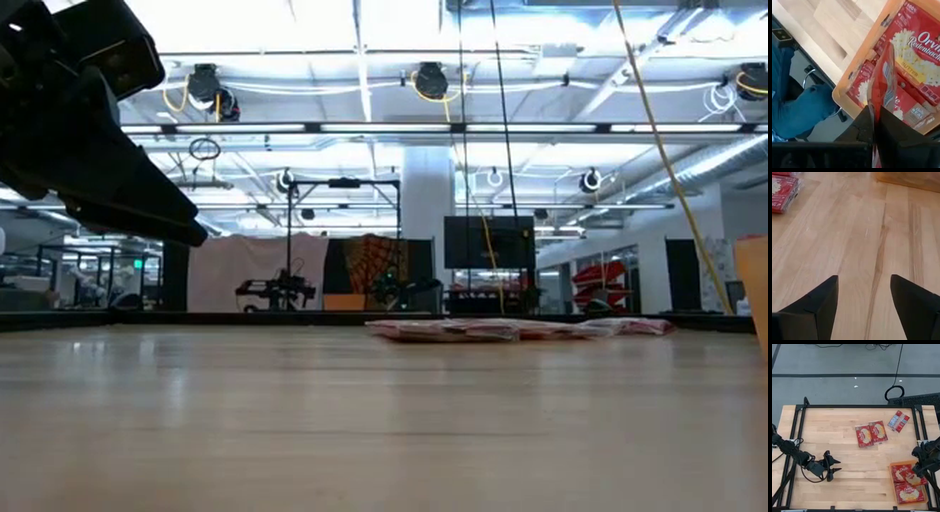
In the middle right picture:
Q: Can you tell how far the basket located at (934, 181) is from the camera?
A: approximately 34.8 cm
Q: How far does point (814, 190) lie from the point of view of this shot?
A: approximately 30.0 cm
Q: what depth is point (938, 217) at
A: approximately 30.9 cm
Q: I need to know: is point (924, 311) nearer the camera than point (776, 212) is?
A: yes
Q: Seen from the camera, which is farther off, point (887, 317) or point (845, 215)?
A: point (845, 215)
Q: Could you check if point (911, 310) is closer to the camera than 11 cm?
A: yes
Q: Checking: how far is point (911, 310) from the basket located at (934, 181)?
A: approximately 36.7 cm
